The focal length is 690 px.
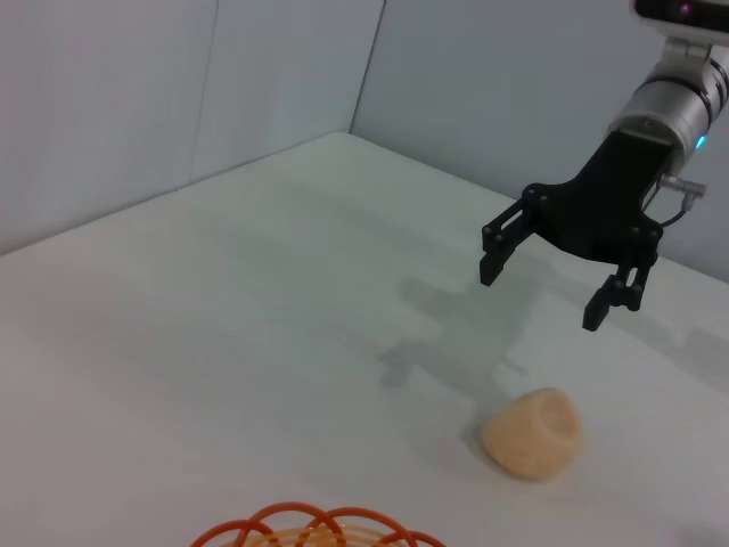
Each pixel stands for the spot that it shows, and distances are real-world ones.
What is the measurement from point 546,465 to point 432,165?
1.948ft

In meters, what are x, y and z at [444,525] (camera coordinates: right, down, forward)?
(0.050, 0.143, 0.400)

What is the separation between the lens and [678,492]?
1.621 ft

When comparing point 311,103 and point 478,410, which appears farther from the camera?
point 311,103

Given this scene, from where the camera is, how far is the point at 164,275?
54.9 centimetres

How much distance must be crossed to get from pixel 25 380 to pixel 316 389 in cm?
18.0

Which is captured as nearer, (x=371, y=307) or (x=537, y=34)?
(x=371, y=307)

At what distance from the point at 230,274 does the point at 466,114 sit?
19.07 inches

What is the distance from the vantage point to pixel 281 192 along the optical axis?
29.54 inches

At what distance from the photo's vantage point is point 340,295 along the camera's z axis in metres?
0.593

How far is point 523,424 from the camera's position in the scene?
442 millimetres

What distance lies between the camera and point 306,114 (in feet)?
2.785

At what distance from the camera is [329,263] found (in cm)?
63.7

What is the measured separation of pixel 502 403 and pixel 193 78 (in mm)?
386

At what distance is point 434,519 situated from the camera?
40.2cm

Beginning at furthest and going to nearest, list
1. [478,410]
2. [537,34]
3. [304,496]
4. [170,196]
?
[537,34]
[170,196]
[478,410]
[304,496]

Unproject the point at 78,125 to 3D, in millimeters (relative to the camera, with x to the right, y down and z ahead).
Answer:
(-208, -113, 523)

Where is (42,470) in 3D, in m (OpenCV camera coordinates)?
(-0.164, 0.101, 0.367)

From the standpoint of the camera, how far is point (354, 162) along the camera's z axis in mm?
900

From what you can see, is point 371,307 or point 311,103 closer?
point 371,307

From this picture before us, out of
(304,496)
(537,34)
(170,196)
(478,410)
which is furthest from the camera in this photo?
(537,34)

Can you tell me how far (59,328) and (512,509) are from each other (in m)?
0.313

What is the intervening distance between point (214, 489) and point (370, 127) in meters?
0.692
